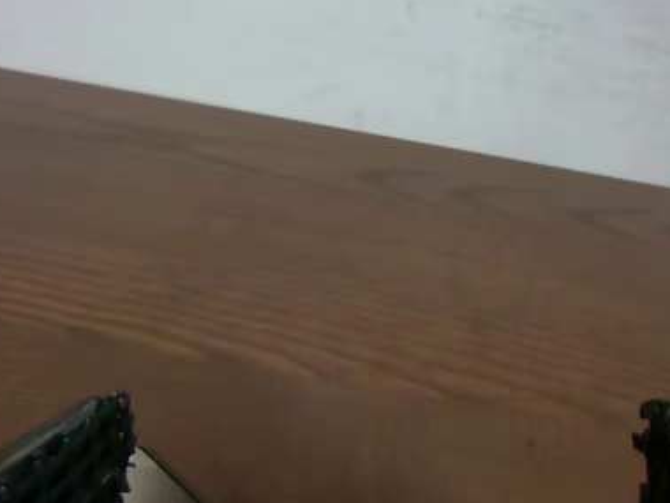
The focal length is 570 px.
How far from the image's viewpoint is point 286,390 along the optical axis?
311 mm

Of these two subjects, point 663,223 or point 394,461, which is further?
point 663,223

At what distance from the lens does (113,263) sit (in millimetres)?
384

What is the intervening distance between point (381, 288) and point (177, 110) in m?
0.33

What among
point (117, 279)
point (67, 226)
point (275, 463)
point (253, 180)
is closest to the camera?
point (275, 463)

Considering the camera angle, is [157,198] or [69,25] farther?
[69,25]

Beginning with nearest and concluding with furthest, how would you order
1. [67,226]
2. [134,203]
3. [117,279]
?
[117,279]
[67,226]
[134,203]

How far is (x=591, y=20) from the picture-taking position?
1.678 feet

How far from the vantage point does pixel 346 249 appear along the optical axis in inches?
16.72

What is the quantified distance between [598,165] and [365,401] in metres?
0.42

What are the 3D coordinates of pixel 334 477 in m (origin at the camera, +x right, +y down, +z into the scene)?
(0.000, 0.105, 0.272)

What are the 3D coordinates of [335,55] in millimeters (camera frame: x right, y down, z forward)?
(2, -196, 569)

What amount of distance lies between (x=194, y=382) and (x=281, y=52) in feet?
1.23

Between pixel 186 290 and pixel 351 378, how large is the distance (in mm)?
122

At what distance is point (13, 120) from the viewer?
1.759 ft

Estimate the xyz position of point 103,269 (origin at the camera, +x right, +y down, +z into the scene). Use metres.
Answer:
(-0.144, 0.011, 0.380)

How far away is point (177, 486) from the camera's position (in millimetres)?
263

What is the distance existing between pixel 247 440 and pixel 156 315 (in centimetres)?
10.4

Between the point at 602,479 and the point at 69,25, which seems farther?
the point at 69,25

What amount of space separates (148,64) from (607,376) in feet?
1.71

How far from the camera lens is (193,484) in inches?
10.40

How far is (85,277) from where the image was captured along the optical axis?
370 millimetres

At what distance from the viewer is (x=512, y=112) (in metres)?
0.57
